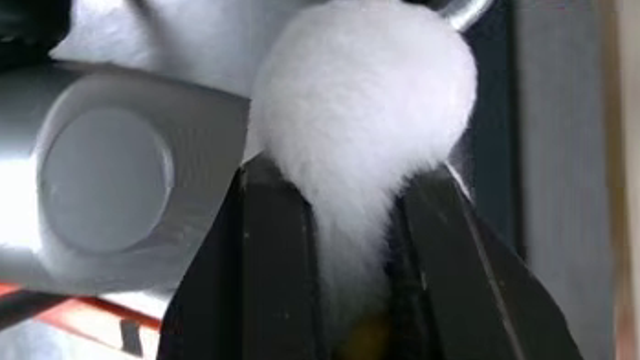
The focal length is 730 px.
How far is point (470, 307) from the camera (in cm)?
6.7
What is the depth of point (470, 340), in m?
0.065
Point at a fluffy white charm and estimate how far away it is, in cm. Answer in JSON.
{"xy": [365, 111], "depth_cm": 8.1}
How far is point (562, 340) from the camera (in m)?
0.068
